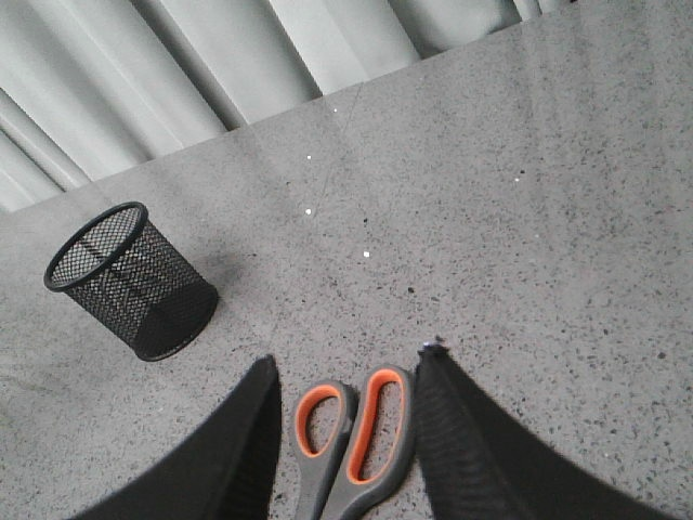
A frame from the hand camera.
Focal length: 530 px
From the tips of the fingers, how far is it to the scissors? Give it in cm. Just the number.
17.7
